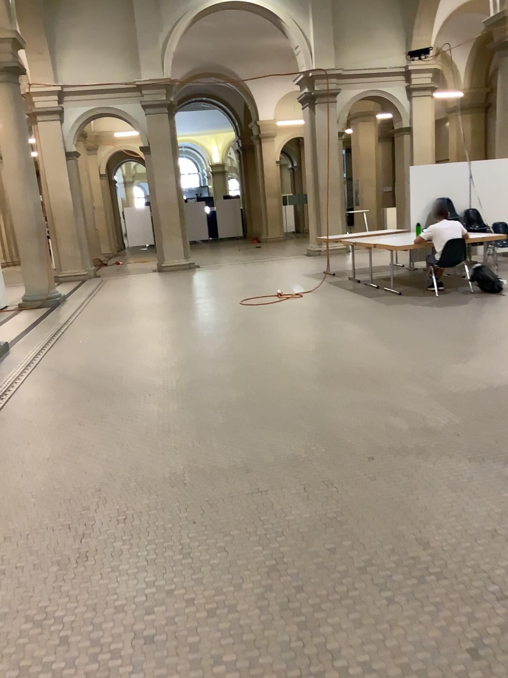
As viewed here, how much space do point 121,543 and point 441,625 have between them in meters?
1.44

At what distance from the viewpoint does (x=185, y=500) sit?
2.97 meters

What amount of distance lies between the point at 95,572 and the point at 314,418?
1.90 meters

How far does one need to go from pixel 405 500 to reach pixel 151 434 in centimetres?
183

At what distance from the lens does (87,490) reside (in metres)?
3.18

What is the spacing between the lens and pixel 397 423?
3711 mm

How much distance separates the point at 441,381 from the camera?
439 cm

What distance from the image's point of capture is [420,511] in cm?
268

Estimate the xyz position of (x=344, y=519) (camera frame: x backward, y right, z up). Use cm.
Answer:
(-267, 43, -89)

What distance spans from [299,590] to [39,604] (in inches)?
41.2

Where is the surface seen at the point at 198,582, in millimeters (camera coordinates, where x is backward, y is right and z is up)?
(-2311, -224, -1032)

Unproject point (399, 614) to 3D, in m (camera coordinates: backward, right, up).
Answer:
(-2.04, 0.53, -1.03)

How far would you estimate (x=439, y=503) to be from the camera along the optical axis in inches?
107

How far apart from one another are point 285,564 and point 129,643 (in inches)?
27.5

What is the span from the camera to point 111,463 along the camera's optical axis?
11.5 ft

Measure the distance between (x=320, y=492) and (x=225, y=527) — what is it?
1.80 feet

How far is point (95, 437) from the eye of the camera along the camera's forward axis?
3936 millimetres

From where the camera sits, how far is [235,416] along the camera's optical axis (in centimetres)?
408
